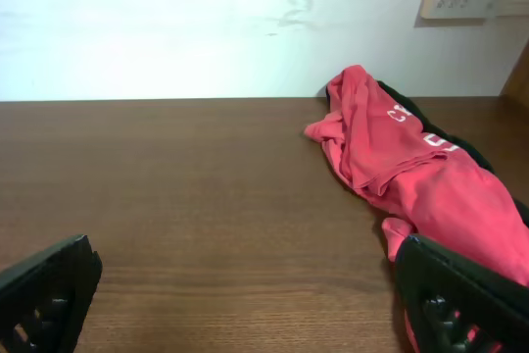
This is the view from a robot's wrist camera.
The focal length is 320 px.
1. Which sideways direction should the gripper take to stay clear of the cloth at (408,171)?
left
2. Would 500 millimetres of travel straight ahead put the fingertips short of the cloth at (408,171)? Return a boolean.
false
